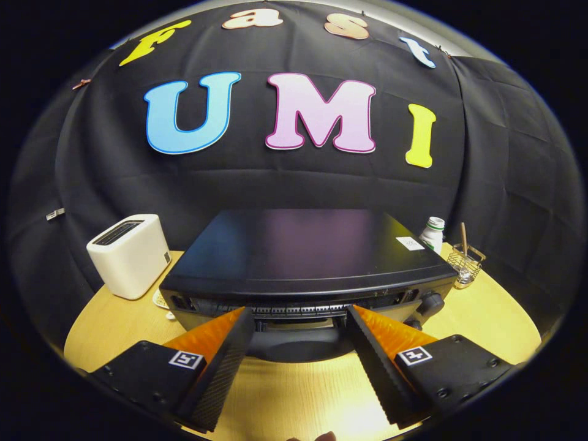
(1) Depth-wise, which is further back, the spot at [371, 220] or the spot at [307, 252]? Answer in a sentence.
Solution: The spot at [371, 220] lies farther out.
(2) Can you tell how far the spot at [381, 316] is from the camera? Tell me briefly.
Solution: About 117 mm from the camera.
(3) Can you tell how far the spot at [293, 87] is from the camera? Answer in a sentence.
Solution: That's 500 mm.
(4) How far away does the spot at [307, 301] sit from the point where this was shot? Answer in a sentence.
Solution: I'd say 165 mm.
